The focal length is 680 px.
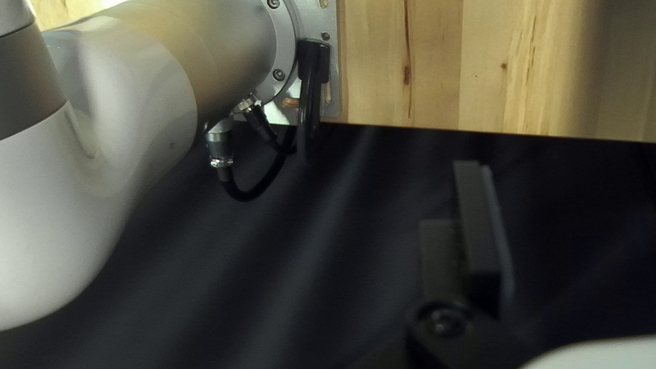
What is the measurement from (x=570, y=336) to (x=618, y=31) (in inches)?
11.47

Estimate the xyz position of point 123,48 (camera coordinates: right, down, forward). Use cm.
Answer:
(-10.4, -7.0, 36.8)

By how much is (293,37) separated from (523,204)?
42.2 cm

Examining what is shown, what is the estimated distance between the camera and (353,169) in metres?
0.954

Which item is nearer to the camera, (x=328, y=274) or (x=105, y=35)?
(x=105, y=35)

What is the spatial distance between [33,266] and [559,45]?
36.9cm

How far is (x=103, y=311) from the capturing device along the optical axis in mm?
691

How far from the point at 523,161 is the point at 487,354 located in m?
0.867

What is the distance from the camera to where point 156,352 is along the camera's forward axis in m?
0.641

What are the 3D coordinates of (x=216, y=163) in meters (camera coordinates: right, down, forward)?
(-0.090, -0.017, 0.576)

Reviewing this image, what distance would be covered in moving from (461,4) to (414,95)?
0.078 m

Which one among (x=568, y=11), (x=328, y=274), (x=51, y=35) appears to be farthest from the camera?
(x=328, y=274)

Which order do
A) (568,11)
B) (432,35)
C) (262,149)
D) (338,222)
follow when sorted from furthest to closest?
(338,222) > (262,149) > (432,35) > (568,11)

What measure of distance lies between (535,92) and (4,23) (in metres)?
0.360

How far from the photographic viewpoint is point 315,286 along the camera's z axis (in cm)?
72.4

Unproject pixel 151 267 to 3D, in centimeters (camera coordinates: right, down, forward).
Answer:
(-18.6, 8.9, 75.2)

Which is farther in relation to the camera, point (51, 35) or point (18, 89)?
point (51, 35)

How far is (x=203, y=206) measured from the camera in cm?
86.6

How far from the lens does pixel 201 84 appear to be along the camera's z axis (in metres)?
0.407

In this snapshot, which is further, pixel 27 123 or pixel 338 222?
pixel 338 222

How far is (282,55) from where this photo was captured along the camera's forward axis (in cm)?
53.5

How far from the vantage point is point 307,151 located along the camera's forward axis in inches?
21.64

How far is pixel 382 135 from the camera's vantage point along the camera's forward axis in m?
1.049
